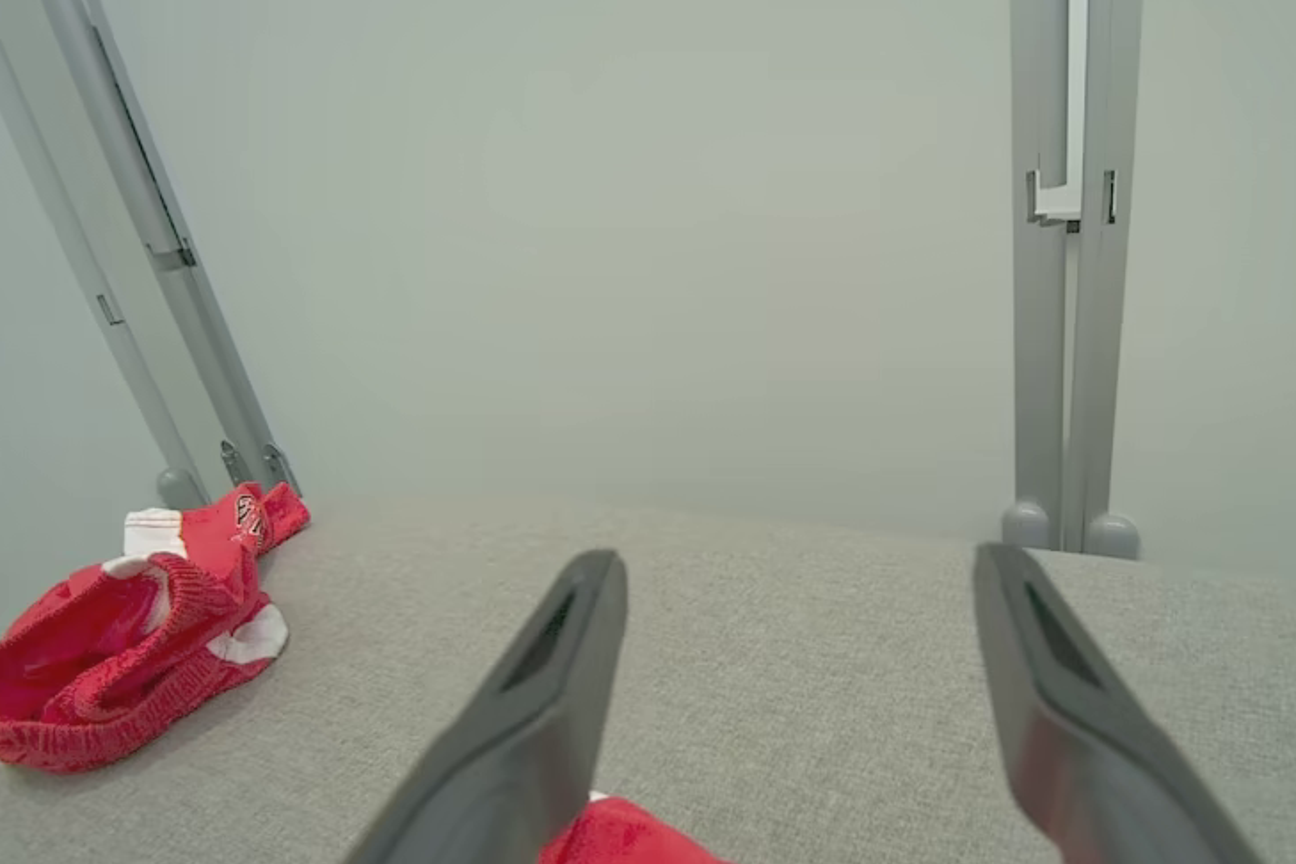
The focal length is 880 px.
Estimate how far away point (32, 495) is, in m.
0.966
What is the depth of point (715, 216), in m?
0.749
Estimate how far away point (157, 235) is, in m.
1.055
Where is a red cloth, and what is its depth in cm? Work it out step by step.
Pixel: (153, 630)
Endpoints: (105, 564), (193, 706)
Apparent span = sqrt((193 - 105)^2 + (706 - 564)^2) = 167 px
Real span: about 7.3 cm
Distance from the camera = focal length * real span / apparent span = 880 * 7.3 / 167 = 38.5 cm
